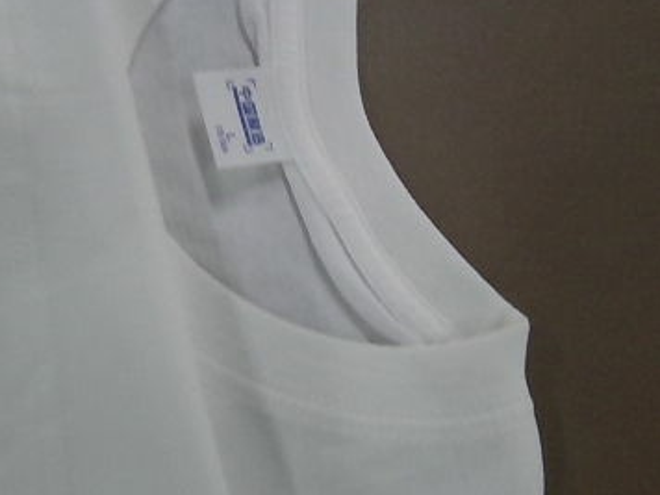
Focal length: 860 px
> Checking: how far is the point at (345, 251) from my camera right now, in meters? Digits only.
0.247
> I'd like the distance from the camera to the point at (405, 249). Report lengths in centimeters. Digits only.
25.3
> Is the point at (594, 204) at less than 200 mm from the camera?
no
